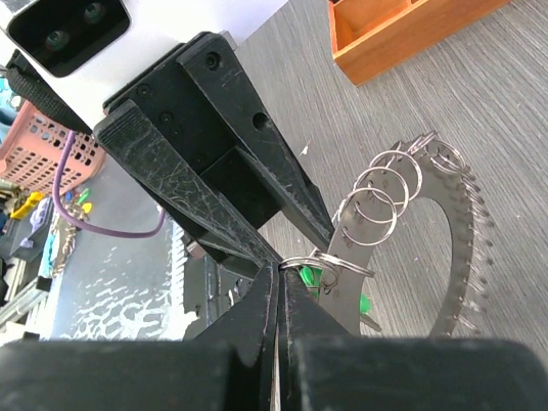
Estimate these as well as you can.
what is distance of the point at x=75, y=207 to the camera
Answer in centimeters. around 86.8 cm
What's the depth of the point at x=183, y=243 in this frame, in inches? around 21.2 in
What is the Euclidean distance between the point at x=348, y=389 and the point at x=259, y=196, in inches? around 7.5 in
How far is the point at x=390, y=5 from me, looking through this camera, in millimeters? around 453 mm
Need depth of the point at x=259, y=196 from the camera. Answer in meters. around 0.221 m
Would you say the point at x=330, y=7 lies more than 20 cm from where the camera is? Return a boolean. true
